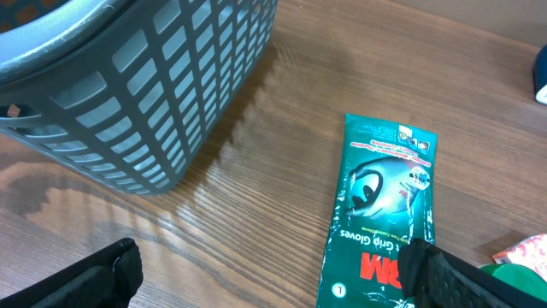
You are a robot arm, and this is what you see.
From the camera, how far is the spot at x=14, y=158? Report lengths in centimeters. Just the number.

37.4

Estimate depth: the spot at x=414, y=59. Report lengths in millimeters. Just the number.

509

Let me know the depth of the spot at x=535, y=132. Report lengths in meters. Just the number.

0.450

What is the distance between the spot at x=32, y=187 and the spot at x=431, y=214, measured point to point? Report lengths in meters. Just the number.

0.523

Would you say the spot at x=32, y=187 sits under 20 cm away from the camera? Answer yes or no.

No

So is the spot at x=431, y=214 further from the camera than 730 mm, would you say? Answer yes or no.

No

